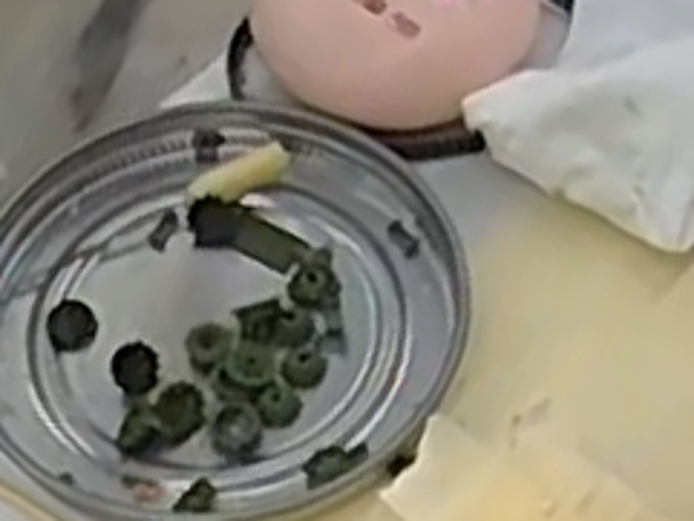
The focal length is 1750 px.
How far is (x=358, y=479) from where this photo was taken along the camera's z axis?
26.4cm

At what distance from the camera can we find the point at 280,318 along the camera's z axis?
28.2 cm

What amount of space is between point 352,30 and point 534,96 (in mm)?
34

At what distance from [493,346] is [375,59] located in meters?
0.053

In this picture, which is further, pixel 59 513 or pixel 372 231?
pixel 372 231

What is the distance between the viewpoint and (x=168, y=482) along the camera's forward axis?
0.266 m

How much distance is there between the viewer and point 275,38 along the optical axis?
0.301 m

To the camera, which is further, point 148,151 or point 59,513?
point 148,151

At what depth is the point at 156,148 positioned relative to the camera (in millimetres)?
304

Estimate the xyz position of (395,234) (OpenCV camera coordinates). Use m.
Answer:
(0.008, -0.004, 0.293)

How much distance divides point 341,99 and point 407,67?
0.043 feet

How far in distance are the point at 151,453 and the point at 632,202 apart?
0.087 meters

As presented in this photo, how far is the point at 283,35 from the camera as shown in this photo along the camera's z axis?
30.0 cm

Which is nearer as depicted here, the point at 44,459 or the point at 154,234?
the point at 44,459

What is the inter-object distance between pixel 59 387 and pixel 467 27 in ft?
0.296

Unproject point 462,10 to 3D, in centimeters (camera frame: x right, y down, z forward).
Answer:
(1.9, -4.2, 29.4)

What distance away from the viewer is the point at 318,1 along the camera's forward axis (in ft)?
0.975

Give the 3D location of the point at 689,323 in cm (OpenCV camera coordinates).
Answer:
(5.5, 1.0, 28.0)

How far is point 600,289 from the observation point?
0.937ft

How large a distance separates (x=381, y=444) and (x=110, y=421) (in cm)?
4.3

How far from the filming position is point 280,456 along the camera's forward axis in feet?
0.877
